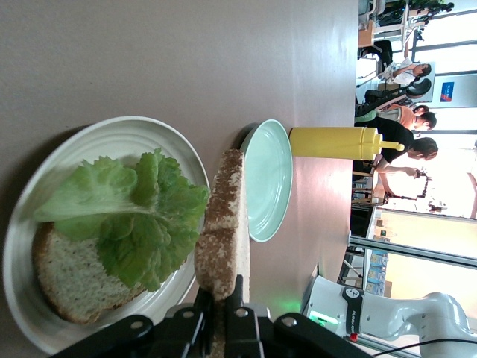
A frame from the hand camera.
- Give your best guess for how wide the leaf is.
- About 0.105 meters.
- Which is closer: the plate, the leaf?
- Looks like the plate.
